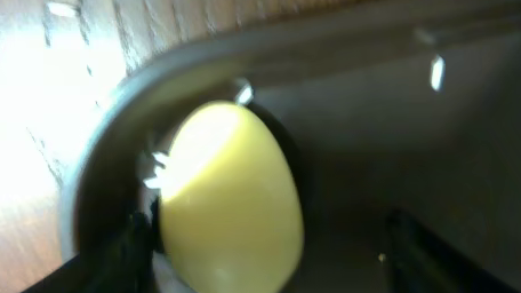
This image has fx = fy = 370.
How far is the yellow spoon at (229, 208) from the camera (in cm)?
9.1
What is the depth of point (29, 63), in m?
0.093
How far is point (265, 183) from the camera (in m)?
0.087
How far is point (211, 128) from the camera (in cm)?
8.8
